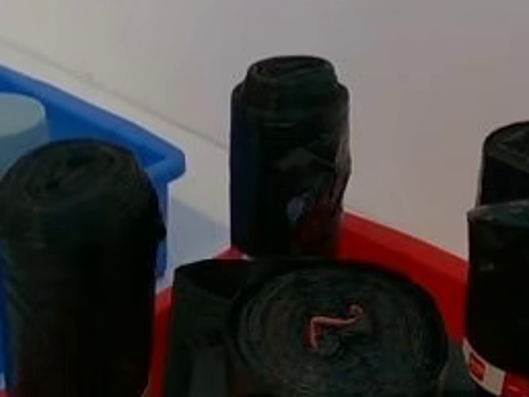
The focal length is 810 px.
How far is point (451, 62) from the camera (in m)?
0.424
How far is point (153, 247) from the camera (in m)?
0.204
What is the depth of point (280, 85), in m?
0.267
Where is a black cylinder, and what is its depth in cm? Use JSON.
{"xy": [73, 212], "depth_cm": 18.6}
